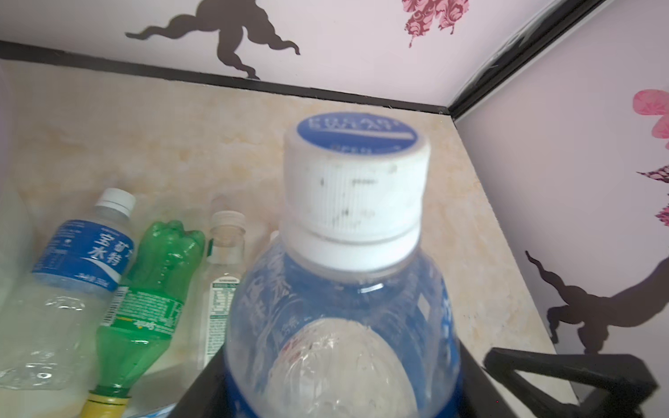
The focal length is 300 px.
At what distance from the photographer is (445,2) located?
1.651 ft

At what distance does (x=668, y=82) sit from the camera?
0.47 metres

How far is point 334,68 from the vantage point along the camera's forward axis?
0.57m

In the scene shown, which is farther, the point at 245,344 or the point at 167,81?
the point at 167,81

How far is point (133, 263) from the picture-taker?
0.990ft

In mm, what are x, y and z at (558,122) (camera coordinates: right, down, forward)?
(477, -174, 615)

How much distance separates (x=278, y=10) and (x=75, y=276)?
400mm

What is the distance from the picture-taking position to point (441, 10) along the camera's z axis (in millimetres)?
518

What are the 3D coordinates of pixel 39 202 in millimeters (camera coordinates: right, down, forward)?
(-304, -7, 311)

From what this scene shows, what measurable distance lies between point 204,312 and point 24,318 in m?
0.13

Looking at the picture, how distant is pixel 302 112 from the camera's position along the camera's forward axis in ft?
1.72

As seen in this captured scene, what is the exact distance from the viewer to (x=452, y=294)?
53.9 cm

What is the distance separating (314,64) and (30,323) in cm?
49.6

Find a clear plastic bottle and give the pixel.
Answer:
[344, 314]

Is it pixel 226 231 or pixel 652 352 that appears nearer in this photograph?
pixel 226 231

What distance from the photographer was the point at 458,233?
603mm

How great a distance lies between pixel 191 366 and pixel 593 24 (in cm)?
84.1

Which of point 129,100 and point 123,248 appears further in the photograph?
point 129,100
